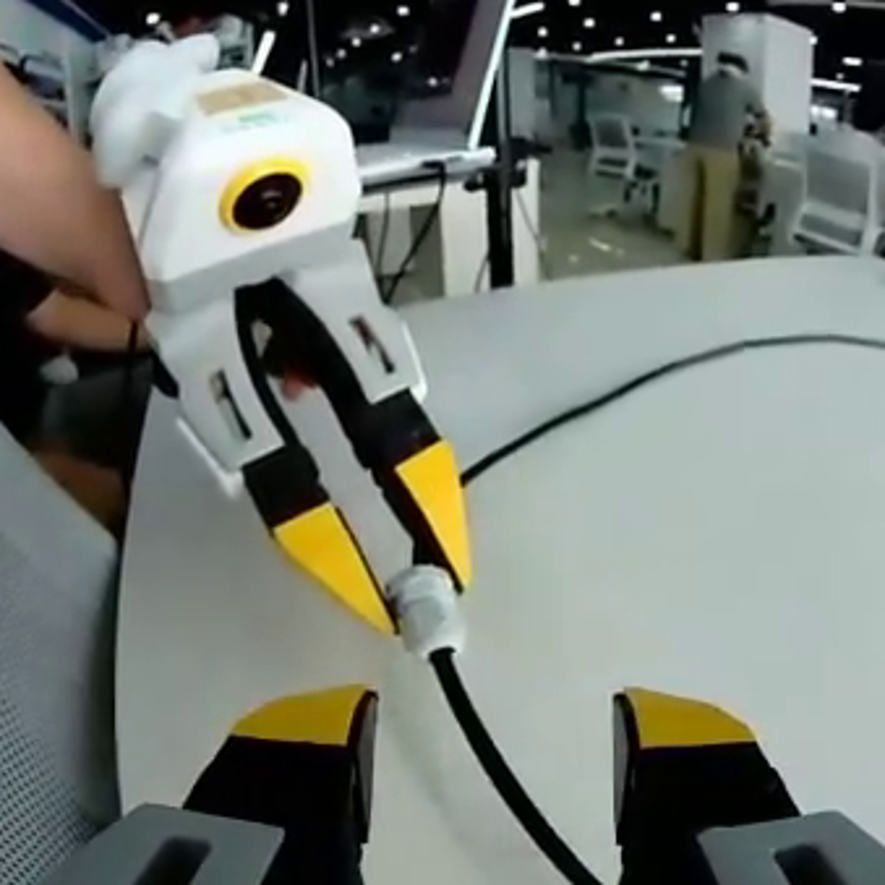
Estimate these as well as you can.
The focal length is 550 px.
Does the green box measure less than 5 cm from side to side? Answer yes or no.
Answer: Can't see any green box.
